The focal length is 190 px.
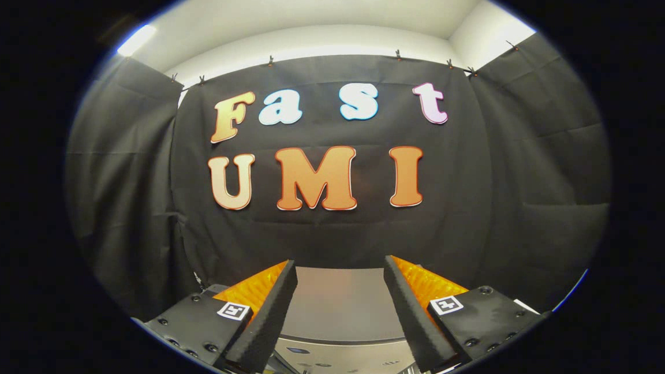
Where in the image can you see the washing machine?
[339, 341]

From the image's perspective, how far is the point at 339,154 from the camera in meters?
0.78

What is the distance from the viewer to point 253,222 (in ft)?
2.58

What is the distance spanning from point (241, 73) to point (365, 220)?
1.16 m

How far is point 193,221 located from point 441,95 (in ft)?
5.08

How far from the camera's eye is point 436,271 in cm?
76.3

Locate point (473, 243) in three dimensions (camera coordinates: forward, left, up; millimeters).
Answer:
(759, -744, -349)

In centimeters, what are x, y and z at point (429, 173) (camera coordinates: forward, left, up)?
(77.9, -43.8, 7.1)

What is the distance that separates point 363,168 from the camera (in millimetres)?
779

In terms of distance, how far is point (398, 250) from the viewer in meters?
0.77

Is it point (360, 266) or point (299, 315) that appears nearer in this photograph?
point (299, 315)

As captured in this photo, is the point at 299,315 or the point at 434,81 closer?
the point at 299,315

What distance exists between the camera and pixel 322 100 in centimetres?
79.8

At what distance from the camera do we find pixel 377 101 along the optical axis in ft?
2.60

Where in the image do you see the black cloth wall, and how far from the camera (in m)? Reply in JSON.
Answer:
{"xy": [333, 231], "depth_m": 0.773}

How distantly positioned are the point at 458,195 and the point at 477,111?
59.9 centimetres

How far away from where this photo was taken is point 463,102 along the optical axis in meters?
0.78

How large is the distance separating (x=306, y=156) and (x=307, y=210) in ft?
0.87
